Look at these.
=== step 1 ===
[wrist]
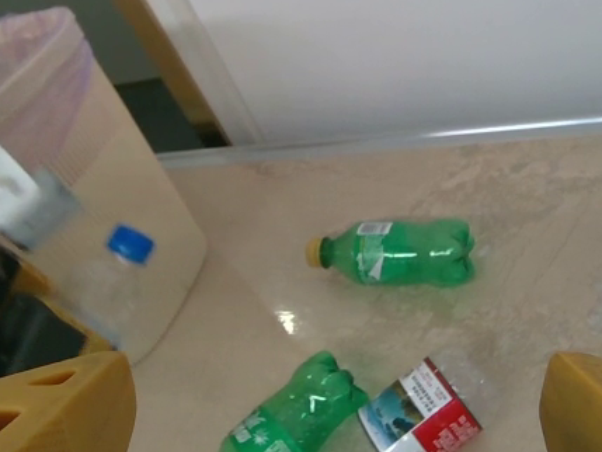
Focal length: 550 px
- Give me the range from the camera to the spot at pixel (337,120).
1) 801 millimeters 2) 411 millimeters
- 1
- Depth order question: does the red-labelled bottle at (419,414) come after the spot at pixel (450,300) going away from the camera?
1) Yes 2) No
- 2
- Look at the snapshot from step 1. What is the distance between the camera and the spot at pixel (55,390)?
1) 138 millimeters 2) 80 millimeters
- 2
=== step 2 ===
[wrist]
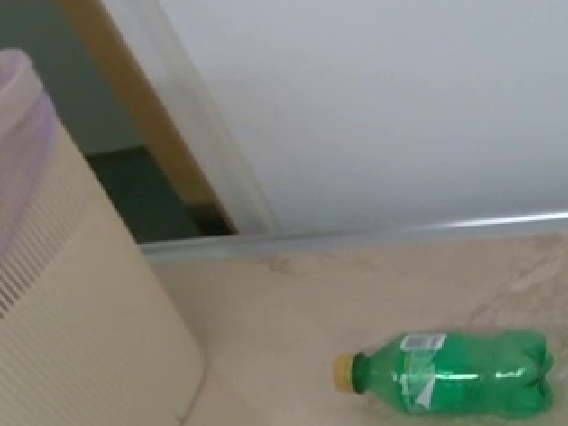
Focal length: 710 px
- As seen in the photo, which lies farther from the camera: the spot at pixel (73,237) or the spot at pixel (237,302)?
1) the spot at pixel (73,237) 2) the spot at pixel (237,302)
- 2
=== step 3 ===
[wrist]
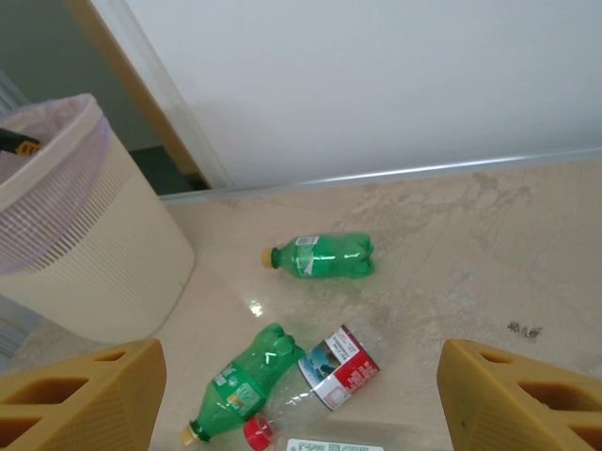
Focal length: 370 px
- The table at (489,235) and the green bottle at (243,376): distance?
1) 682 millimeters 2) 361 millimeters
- 2
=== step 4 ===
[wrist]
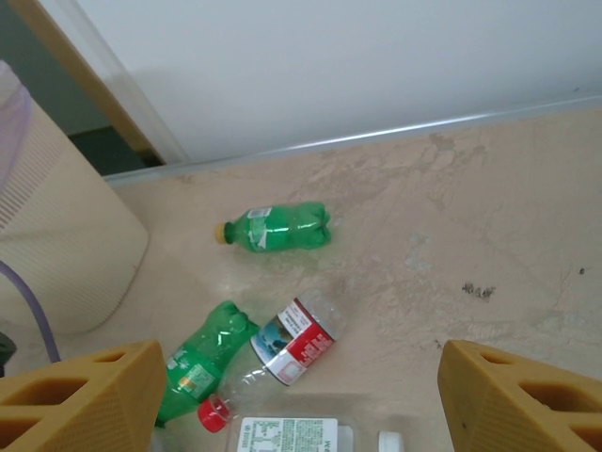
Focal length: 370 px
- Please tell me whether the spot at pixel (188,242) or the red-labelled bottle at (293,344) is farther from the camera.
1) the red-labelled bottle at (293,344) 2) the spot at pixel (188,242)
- 2
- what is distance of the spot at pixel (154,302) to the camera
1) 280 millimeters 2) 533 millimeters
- 2
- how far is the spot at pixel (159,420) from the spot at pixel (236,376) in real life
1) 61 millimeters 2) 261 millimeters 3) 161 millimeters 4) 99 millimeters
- 4
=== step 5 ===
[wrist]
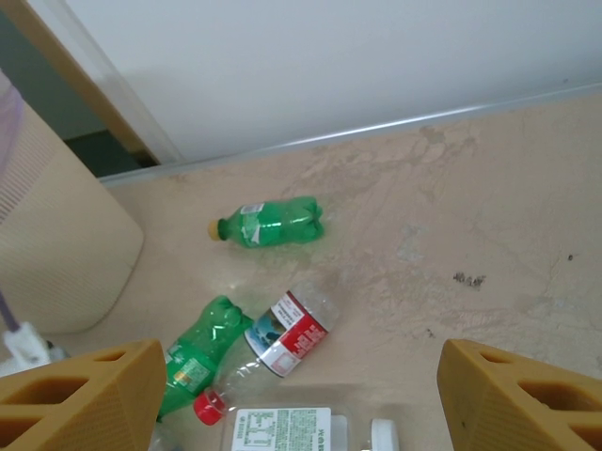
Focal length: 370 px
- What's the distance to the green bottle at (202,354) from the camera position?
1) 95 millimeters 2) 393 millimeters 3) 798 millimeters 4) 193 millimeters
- 2
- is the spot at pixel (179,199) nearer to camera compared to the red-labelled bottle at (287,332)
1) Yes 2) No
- 2
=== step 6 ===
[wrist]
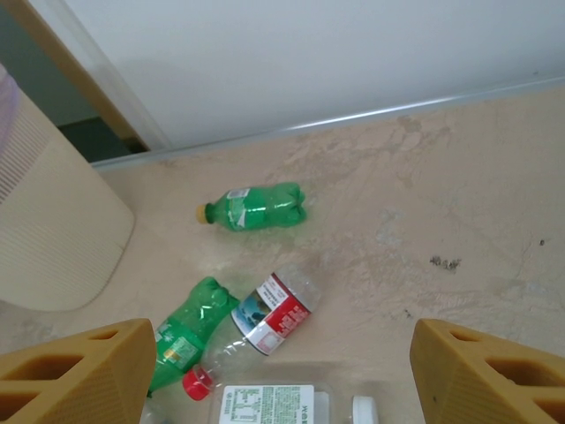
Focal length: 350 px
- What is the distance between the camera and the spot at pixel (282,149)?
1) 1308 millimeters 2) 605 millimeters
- 2
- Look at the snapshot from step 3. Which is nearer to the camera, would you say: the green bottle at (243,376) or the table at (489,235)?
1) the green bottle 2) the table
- 1
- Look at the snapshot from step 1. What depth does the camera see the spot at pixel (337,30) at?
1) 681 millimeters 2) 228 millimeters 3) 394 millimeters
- 1
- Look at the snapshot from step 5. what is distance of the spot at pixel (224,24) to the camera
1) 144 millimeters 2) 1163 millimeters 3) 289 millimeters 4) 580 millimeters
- 4
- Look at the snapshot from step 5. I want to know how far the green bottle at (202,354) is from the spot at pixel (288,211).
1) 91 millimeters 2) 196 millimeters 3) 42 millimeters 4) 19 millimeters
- 2
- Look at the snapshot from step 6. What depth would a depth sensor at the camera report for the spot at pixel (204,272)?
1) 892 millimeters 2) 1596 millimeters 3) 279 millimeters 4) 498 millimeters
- 4
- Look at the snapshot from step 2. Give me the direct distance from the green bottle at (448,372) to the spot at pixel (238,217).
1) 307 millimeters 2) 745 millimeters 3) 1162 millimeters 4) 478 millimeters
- 4
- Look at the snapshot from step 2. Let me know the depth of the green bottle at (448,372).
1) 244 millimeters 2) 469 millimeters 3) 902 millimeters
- 2
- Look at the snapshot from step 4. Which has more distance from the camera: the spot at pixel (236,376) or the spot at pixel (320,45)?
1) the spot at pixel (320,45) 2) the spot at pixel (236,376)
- 1
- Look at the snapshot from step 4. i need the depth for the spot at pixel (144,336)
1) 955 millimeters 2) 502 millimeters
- 2
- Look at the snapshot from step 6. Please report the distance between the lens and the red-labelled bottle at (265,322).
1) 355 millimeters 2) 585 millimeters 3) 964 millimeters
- 1
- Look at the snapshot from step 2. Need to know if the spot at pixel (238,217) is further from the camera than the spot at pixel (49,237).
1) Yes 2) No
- 1
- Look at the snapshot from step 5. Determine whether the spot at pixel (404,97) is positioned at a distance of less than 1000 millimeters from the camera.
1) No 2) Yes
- 2
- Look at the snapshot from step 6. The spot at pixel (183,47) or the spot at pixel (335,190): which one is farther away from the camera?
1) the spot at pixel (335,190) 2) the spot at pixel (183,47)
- 2
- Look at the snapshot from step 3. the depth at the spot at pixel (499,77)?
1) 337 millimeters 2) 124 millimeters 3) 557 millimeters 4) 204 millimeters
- 3
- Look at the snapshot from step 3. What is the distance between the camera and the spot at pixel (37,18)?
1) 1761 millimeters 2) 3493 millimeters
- 1
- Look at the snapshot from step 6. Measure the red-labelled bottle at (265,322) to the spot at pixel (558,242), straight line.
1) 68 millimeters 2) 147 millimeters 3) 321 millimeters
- 3
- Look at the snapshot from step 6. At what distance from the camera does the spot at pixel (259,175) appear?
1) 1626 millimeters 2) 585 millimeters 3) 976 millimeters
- 2
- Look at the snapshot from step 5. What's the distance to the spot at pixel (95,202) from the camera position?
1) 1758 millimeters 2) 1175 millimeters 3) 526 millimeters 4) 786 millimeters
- 3
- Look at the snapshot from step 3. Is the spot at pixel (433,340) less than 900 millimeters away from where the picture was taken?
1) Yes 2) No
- 1
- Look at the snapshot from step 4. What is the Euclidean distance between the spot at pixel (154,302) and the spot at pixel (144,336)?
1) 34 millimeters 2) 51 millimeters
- 2
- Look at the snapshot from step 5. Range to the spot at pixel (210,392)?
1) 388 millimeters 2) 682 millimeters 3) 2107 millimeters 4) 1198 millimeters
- 1
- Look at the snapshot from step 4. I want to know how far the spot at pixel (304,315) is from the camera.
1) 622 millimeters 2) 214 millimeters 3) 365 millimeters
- 3
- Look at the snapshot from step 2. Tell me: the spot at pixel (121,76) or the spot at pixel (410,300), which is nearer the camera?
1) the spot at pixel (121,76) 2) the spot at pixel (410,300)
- 2
